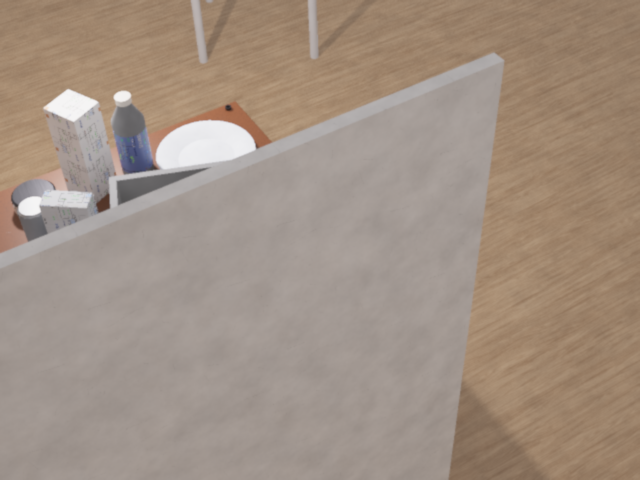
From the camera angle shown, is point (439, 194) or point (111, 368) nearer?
point (111, 368)

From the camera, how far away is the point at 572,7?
343.3 centimetres

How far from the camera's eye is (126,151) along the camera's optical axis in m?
1.83

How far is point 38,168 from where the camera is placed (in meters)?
2.91

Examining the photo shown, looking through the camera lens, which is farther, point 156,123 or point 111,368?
point 156,123

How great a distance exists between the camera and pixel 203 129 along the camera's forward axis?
1963 mm

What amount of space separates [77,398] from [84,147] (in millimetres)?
726

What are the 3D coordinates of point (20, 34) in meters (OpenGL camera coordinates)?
(-1.072, 0.736, -3.414)

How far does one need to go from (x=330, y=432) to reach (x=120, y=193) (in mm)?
584

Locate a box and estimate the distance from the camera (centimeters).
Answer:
(81, 143), 173.0 centimeters

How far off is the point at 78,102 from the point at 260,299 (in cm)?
72.2

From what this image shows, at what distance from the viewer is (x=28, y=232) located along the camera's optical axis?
5.423ft

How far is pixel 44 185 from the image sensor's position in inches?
71.78

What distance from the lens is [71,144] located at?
5.722 feet

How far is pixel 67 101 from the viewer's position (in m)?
1.73

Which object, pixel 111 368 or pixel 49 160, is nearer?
pixel 111 368

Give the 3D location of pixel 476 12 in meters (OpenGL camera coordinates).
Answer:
(0.563, 0.818, -3.429)

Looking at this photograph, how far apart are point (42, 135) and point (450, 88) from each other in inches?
84.66
